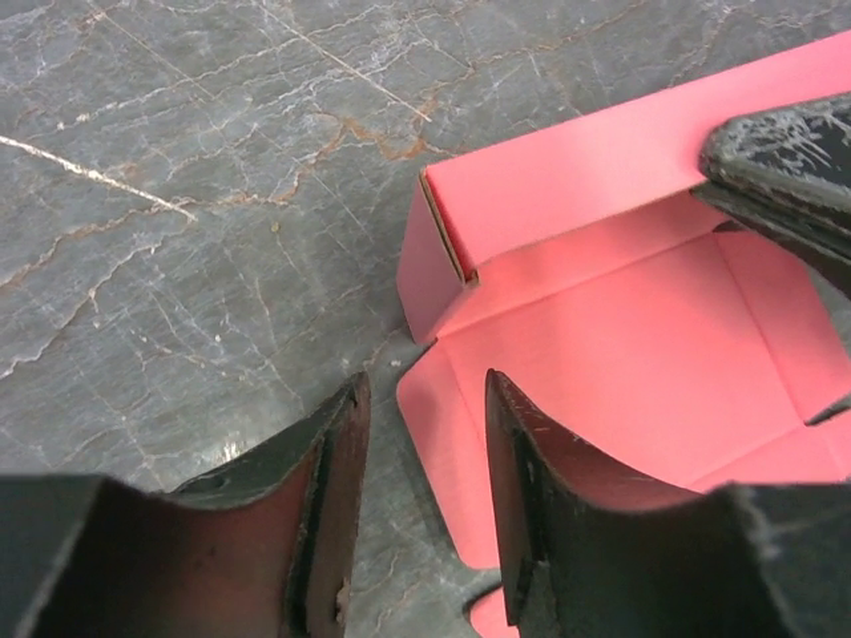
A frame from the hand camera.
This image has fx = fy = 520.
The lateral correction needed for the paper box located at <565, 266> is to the right.
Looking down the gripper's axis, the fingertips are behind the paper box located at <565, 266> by 5.3 cm.
